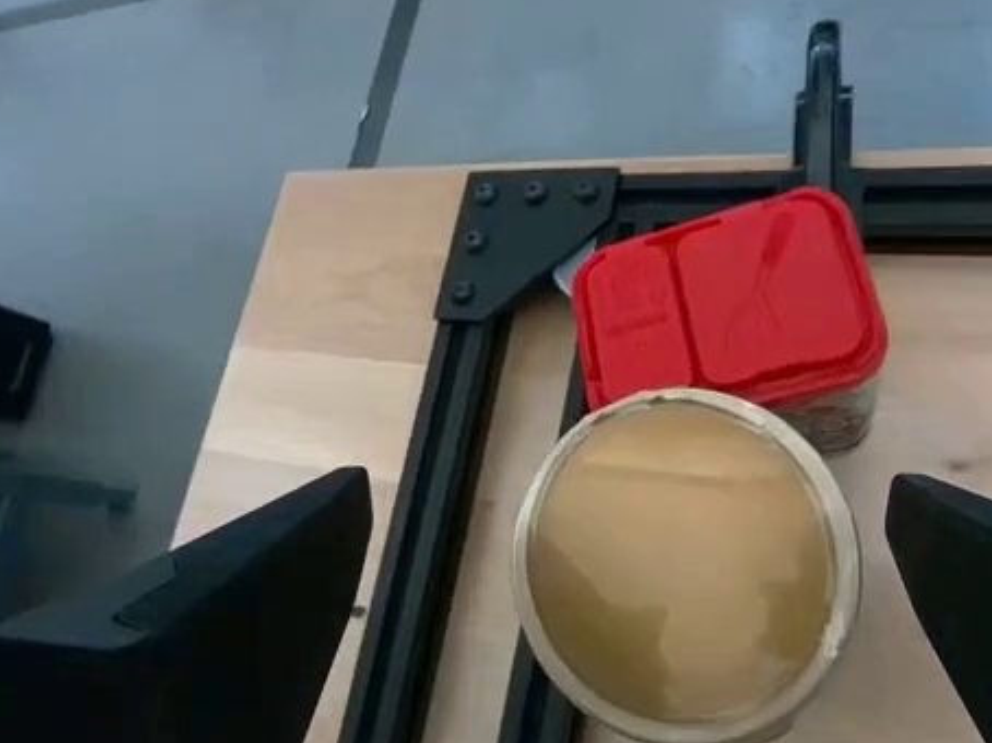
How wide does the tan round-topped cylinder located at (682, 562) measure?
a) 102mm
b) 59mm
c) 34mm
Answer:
b
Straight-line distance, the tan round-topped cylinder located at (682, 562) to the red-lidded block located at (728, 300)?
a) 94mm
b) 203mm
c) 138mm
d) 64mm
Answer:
d
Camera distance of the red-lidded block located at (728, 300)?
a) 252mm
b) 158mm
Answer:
b
